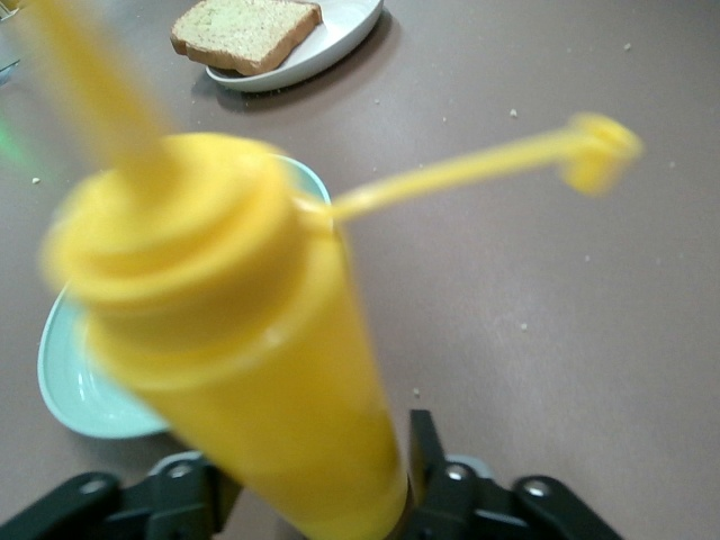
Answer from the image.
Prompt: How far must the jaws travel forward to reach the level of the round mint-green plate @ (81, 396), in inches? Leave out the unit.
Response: 2.9

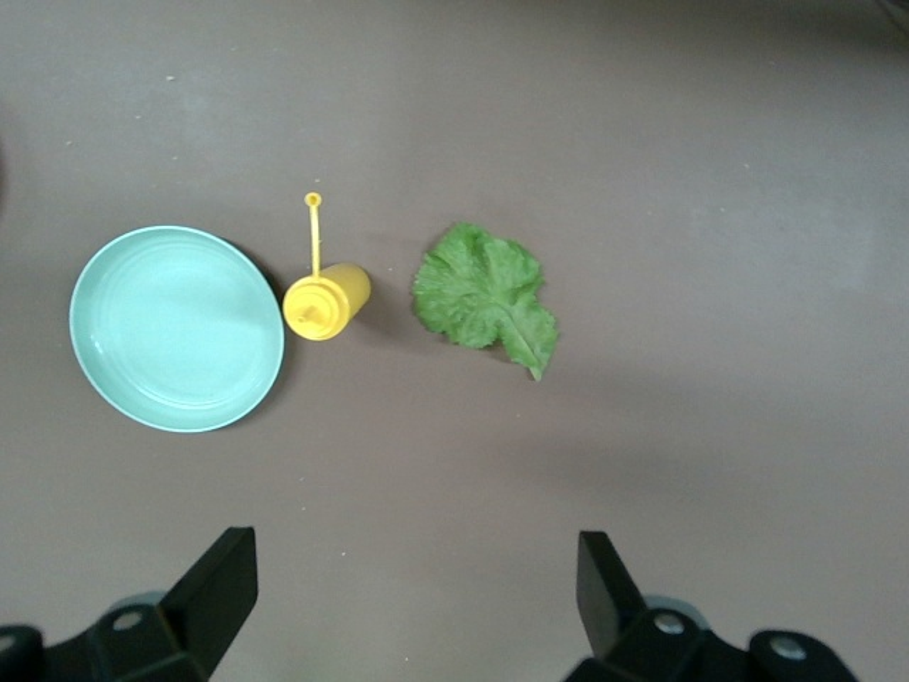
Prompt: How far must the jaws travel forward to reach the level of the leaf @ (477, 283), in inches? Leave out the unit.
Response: 14.1

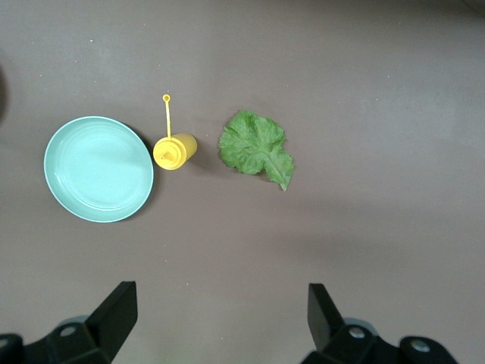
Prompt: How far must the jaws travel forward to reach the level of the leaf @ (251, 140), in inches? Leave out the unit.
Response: 14.9

